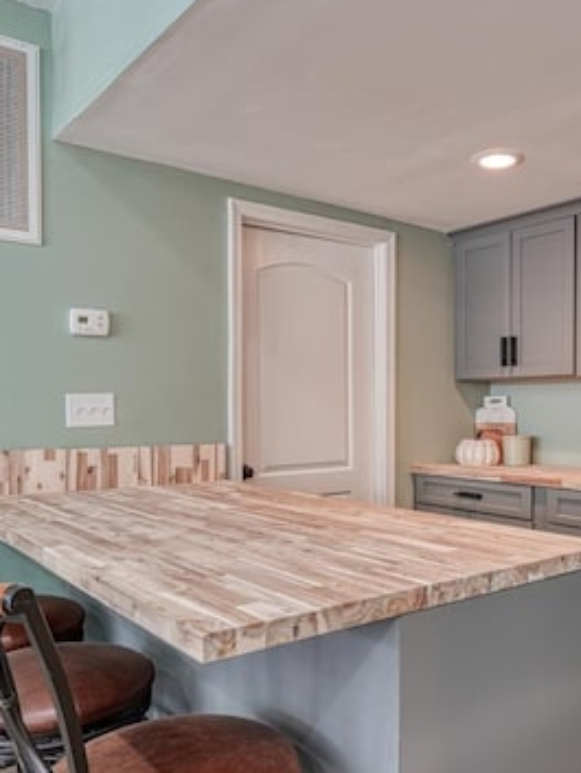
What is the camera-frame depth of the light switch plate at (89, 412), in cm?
253.6
